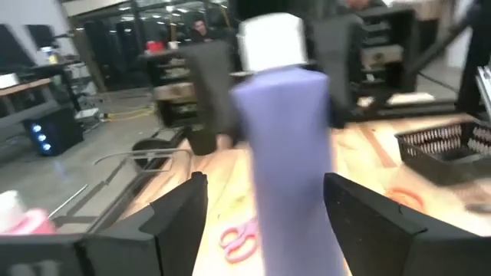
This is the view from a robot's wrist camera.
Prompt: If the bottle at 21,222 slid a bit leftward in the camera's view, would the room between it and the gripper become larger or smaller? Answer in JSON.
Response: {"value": "larger"}

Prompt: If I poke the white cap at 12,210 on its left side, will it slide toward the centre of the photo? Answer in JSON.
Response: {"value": "yes"}

